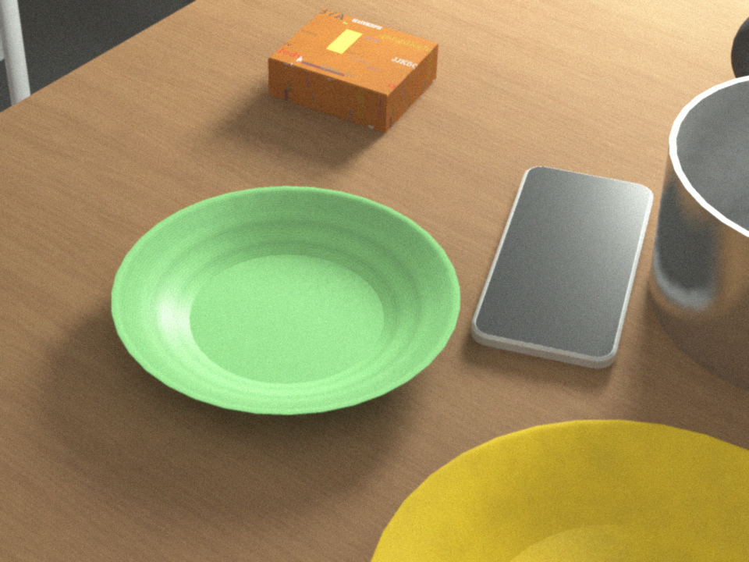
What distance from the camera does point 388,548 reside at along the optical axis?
0.677 meters

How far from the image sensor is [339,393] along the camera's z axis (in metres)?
0.760

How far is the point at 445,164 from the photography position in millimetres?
934

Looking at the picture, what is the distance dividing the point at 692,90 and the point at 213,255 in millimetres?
354

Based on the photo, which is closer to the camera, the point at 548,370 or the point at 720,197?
the point at 548,370

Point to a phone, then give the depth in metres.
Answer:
[565, 268], 0.849 metres

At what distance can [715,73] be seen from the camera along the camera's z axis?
1.021m

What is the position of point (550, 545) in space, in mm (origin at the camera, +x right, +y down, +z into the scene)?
(81, 121, 703)

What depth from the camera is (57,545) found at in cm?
70.0

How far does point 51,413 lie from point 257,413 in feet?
0.336

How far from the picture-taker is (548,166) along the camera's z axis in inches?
36.83

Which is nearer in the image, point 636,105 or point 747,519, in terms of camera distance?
point 747,519

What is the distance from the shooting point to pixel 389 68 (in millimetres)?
962

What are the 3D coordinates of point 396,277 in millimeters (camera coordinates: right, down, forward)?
(12, -2, 837)

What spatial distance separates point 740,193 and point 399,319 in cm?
22.7

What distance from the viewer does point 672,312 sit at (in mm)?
810

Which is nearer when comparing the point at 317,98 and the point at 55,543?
the point at 55,543

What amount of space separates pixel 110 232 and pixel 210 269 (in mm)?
71

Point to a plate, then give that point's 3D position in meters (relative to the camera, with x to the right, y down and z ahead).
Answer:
(285,300), at (-0.048, 0.010, 0.828)
